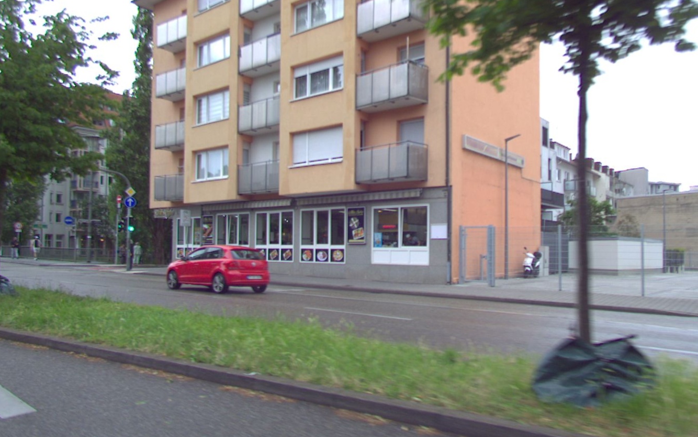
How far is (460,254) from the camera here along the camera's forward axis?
62.7 ft

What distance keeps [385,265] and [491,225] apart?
4.85 meters

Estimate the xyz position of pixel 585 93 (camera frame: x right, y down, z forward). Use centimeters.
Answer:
(194, -100, 415)

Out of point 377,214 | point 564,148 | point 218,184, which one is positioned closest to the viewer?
point 377,214

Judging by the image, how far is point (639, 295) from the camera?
15012mm

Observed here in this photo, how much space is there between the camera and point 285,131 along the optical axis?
2387 centimetres

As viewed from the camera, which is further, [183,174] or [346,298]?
[183,174]

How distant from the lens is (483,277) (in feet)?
68.0

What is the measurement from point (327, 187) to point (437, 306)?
9588mm

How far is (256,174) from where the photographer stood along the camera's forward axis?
26.4m

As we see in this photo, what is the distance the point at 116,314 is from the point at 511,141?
19016 mm

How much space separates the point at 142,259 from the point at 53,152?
1287 inches

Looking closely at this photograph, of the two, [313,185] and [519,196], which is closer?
[313,185]

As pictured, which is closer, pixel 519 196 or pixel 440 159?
pixel 440 159

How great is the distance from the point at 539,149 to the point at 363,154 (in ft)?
33.7

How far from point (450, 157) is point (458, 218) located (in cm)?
222

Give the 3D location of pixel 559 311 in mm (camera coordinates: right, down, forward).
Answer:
(5341, 2282, 12817)

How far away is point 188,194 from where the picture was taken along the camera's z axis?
28.8 m

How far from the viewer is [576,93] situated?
418cm

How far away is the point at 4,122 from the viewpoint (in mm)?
11069

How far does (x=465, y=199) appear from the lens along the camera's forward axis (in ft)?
65.6

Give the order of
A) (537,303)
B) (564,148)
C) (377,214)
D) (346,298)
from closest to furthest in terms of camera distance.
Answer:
(537,303)
(346,298)
(377,214)
(564,148)

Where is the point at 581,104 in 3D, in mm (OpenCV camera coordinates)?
(1918, -917, 4175)
